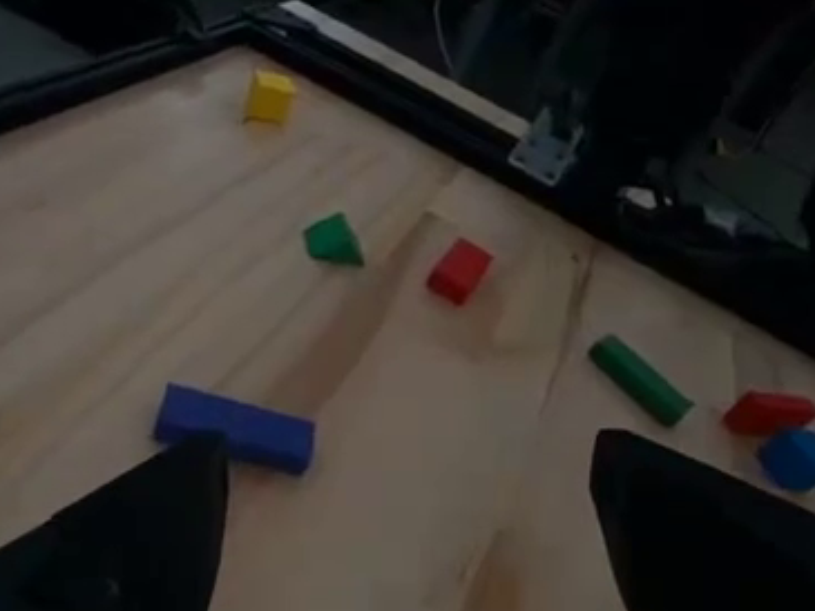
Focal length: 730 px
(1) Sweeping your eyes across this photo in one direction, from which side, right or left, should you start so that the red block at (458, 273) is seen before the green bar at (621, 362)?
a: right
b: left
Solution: b
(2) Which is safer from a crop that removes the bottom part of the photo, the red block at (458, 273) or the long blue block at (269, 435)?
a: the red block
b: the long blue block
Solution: a
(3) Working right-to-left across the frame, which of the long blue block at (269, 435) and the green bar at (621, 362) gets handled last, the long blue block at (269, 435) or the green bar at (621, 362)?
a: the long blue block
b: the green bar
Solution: a
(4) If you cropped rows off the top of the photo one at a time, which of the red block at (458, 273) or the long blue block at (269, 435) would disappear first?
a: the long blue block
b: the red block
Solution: b
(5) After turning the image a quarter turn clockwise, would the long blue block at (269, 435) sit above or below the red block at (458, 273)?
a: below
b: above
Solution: b
